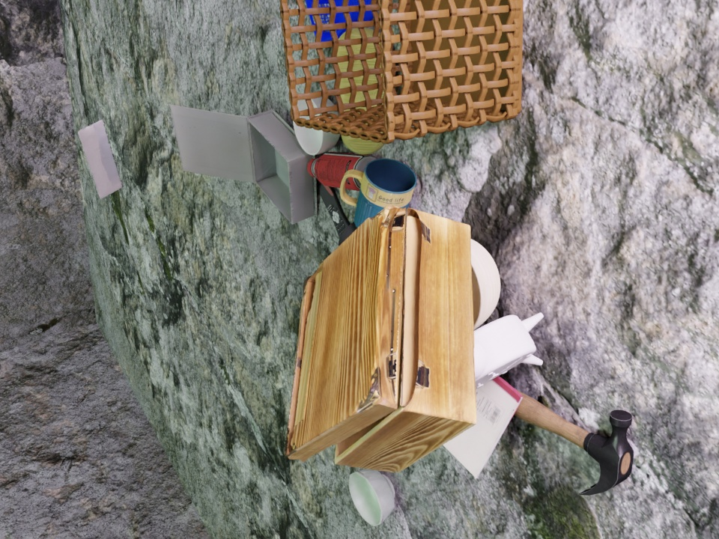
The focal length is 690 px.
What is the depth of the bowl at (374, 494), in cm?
142.4
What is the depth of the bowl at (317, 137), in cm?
122.2
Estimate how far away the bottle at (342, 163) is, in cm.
120.0
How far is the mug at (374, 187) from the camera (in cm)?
110.2
